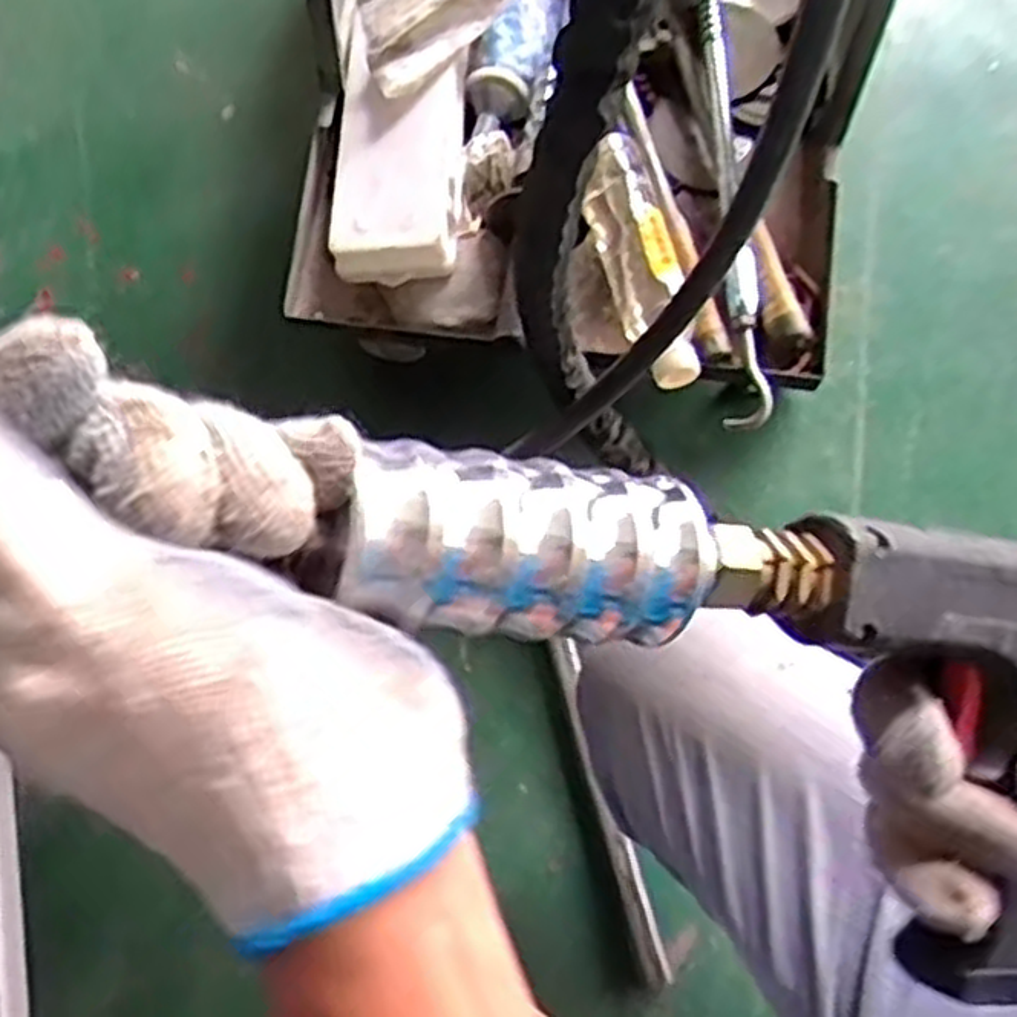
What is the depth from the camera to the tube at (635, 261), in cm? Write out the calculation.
Edges: (600, 142), (691, 384)
Physical size parallel to the image plane ≈ 19.8 cm
Size in pixels = √((691 - 600)² + (384 - 142)²) = 259 px
Focal length ≈ 1060 px
Depth = focal length × physical size / size in pixels = 1060 × 19.8 / 259 = 81.0 cm
